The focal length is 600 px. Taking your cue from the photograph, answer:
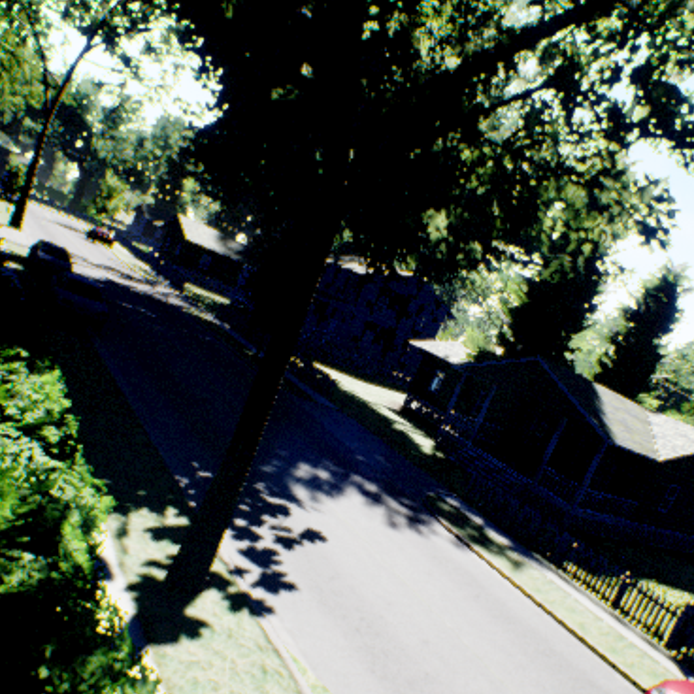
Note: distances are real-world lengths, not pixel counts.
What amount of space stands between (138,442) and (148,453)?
2.24 ft

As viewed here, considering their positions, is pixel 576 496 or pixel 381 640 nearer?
pixel 381 640

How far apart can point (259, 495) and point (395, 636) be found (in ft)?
19.2

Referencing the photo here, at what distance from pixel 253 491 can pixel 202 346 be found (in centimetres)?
1991

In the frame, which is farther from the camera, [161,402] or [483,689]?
[161,402]

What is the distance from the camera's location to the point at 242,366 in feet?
109

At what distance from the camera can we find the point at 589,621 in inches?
596

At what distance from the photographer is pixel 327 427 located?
26576 mm

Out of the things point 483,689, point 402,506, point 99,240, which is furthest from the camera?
point 99,240

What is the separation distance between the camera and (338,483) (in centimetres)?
1907

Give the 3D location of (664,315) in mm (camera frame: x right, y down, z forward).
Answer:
(23926, -2290, 43758)

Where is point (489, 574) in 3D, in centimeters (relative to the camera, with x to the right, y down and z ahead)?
(405, 648, 1618)

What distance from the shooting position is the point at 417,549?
15.9 meters

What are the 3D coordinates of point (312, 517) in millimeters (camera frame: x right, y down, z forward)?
(-880, 4452, 15344)

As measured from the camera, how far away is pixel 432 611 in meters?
12.5

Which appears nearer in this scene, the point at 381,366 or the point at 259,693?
the point at 259,693

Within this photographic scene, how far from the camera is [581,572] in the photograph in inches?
714

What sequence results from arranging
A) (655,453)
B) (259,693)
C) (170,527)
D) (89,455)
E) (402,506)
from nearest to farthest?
(259,693)
(170,527)
(89,455)
(402,506)
(655,453)

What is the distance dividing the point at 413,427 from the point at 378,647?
87.2 ft

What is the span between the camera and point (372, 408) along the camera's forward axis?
1467 inches

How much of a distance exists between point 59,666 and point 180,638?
13.7 feet

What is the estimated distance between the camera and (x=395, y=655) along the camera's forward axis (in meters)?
10.2

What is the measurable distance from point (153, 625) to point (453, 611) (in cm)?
699
